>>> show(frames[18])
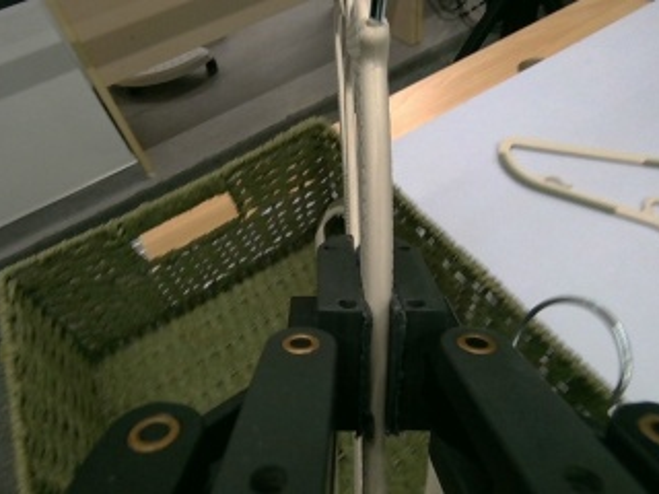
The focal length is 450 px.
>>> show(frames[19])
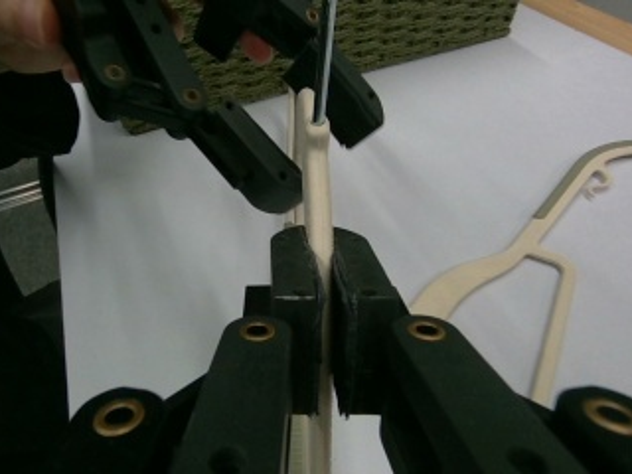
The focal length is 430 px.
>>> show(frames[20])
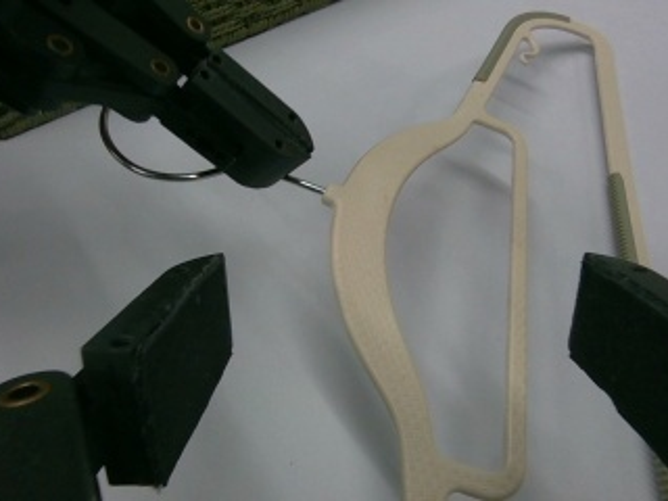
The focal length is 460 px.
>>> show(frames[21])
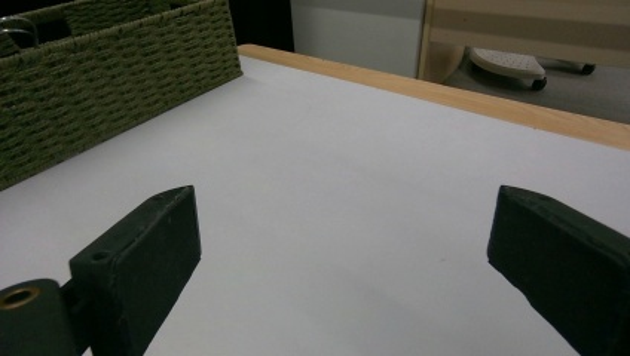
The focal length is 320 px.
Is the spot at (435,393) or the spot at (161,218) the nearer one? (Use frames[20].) the spot at (435,393)
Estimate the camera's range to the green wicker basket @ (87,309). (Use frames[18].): about 1.1 feet
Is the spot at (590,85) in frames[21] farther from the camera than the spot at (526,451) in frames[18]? yes
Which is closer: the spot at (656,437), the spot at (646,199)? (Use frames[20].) the spot at (656,437)
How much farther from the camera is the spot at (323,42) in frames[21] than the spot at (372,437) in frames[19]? 4.9 feet
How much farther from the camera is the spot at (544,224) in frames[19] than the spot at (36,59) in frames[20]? 0.6 feet
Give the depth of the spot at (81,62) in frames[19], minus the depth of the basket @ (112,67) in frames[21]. -0.9 feet
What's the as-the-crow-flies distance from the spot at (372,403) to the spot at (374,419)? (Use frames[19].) about 0.4 feet
